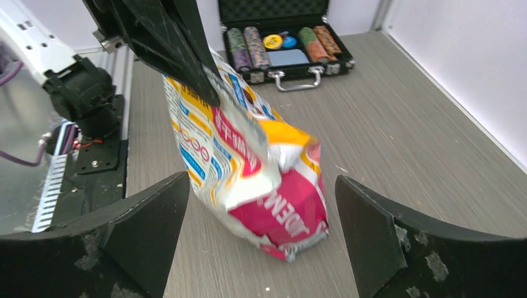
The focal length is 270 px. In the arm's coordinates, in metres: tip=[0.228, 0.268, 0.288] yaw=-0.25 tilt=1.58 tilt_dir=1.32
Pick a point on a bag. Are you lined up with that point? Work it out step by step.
Bag: pixel (251, 156)
Spot straight below the gripper: (251, 293)
Error right in the picture ≈ -0.005 m
Error up in the picture ≈ 0.049 m
Picture right, in the arm's axes = (cos(yaw), sin(yaw)) = (cos(-0.25), sin(-0.25)) = (0.969, -0.247)
Picture up, in the arm's axes = (-sin(yaw), cos(yaw)) = (0.247, 0.969)
Move = error right · picture right + error up · picture up = -0.005 · (0.969, -0.247) + 0.049 · (0.247, 0.969) = (0.007, 0.049) m
Target = tip + move = (0.228, 0.268) + (0.007, 0.049) = (0.235, 0.317) m
Distance to move = √(0.007² + 0.049²) = 0.049 m
Lined up (within 0.02 m)? 0.049 ≥ 0.02, so no
